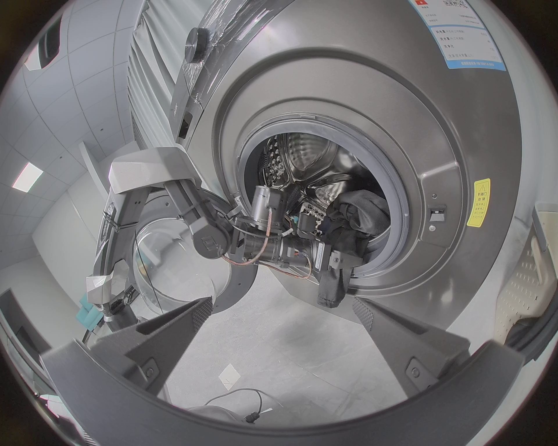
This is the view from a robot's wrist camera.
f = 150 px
What's the distance to point column 291, row 293 from the camera position (cm)? Roughly is fine.
67
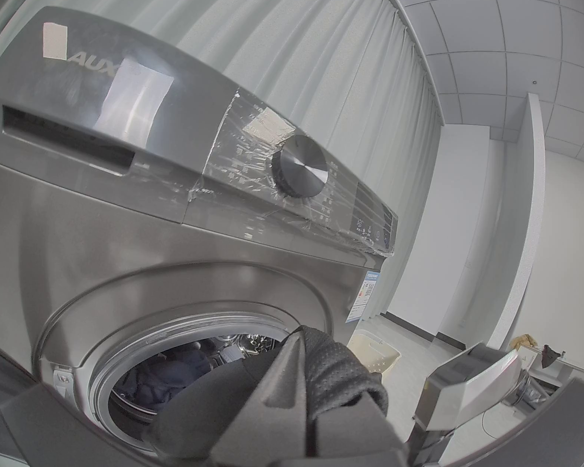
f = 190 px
What's the distance to point column 314, row 130 from the camera position (cm)? Roughly is fine.
89
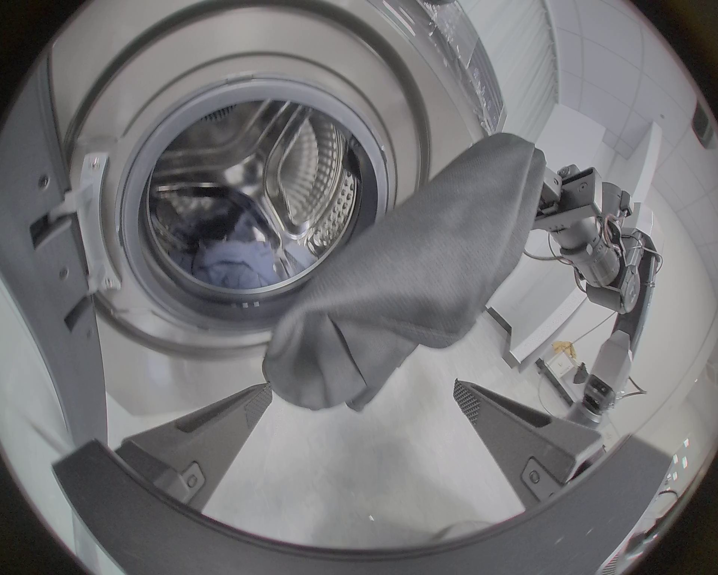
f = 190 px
What's the distance to point column 343, row 441 from the camera position (cm)? Roughly is fine.
46
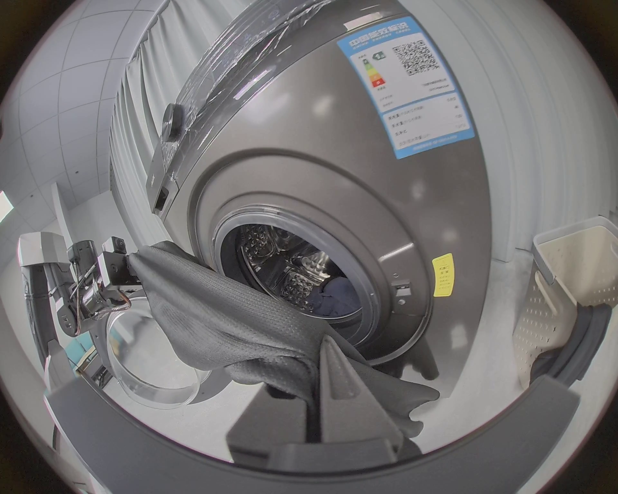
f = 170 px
What's the distance to point column 180, row 196 from the camera position (cm)? Roughly is fine.
26
